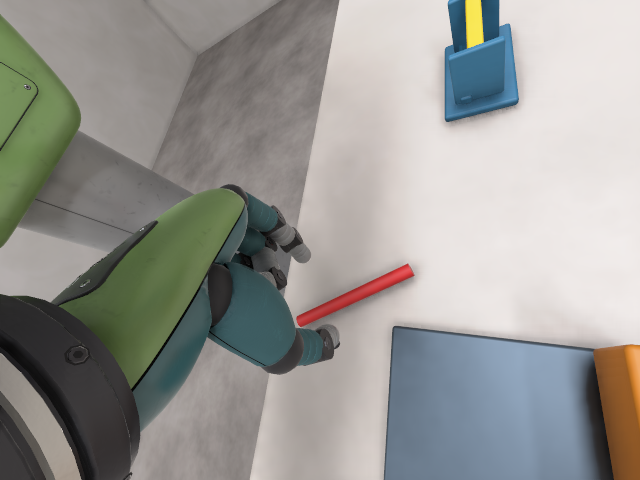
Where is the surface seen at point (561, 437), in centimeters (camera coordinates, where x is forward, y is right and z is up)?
(15.6, 13.7, -11.2)

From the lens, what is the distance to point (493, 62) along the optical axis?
0.223 m

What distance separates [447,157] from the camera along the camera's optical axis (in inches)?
10.29

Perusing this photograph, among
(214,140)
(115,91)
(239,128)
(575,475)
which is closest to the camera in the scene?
(575,475)

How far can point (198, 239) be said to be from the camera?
0.095 m

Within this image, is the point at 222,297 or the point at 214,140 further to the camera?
the point at 214,140

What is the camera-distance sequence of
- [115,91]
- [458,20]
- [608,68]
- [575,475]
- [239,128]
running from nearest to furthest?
[575,475], [608,68], [458,20], [239,128], [115,91]

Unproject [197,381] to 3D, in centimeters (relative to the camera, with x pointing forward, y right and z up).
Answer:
(147.7, -66.1, -76.3)

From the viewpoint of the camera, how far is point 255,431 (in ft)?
3.929

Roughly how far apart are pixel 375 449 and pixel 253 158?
1966 millimetres

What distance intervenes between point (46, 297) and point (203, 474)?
192.5 cm

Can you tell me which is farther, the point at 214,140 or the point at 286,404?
the point at 214,140

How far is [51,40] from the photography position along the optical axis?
223.2cm

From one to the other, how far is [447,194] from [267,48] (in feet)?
9.303

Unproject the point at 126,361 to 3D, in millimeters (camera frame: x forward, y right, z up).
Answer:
(63, -44, -28)

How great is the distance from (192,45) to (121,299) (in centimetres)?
421.6

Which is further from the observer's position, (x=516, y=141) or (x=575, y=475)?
(x=516, y=141)

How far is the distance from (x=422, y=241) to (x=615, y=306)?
12.5 cm

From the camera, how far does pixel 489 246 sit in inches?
8.51

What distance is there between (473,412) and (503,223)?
0.139 metres

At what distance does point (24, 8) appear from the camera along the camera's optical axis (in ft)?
6.915

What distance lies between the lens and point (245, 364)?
1352 millimetres

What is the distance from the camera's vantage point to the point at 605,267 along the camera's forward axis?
0.177 metres
